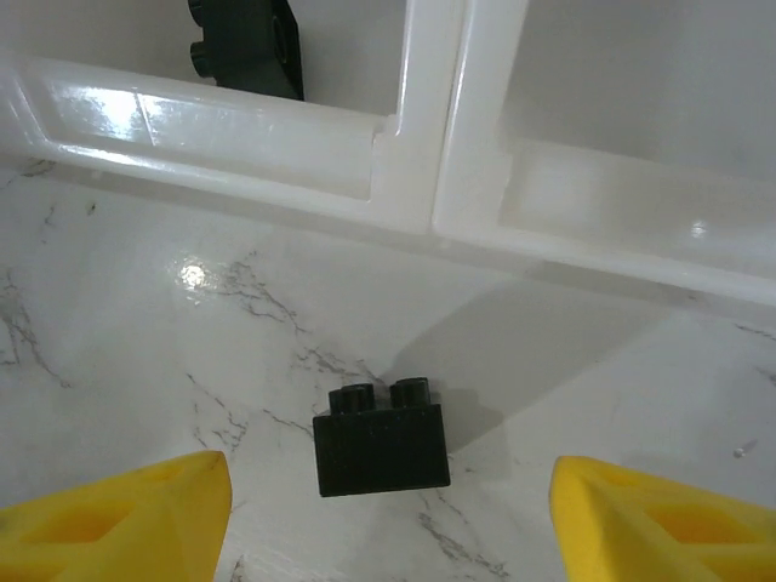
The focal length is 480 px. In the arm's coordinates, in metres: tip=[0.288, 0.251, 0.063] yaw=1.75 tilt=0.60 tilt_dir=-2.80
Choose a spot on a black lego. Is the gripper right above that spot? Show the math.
Black lego: pixel (381, 449)
Where the gripper would land: (400, 461)
Error right in the picture ≈ -0.005 m
Error up in the picture ≈ 0.003 m
Picture right, in the arm's axes = (cos(yaw), sin(yaw)) = (cos(1.75), sin(1.75)) = (-0.178, 0.984)
Picture up, in the arm's axes = (-sin(yaw), cos(yaw)) = (-0.984, -0.178)
Move = error right × picture right + error up × picture up = -0.005 × (-0.178, 0.984) + 0.003 × (-0.984, -0.178) = (-0.002, -0.005) m
Target = tip + move = (0.288, 0.251) + (-0.002, -0.005) = (0.286, 0.246) m
Distance to move = √((-0.002)² + (-0.005)²) = 0.005 m
Lined up (within 0.02 m)? 0.005 < 0.02, so yes
